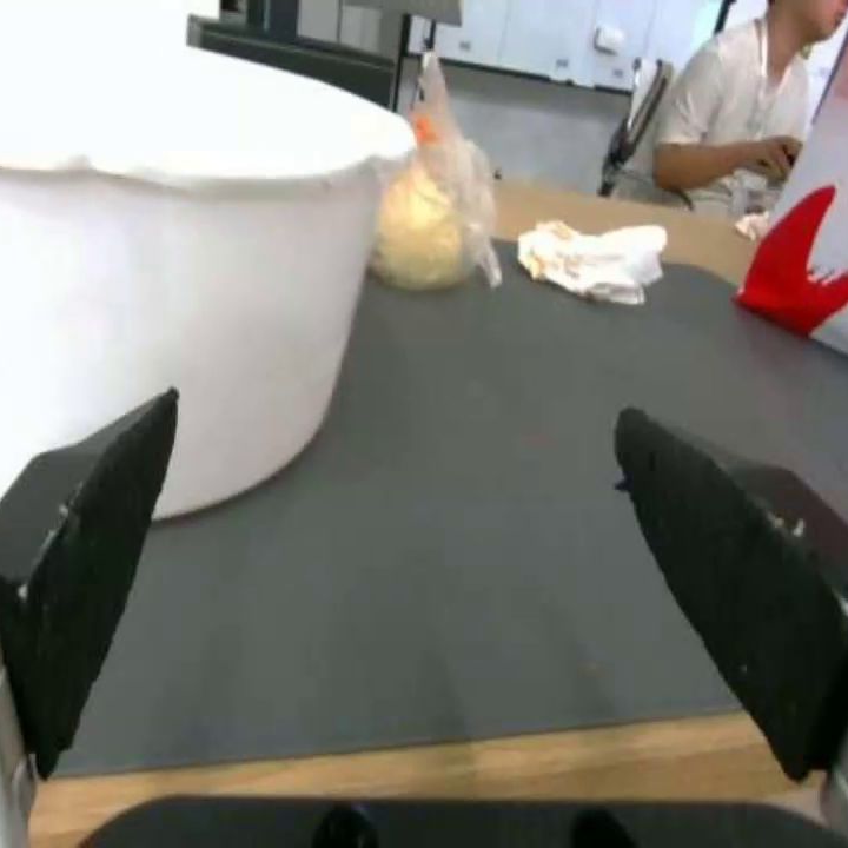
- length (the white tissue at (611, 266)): 0.10 m
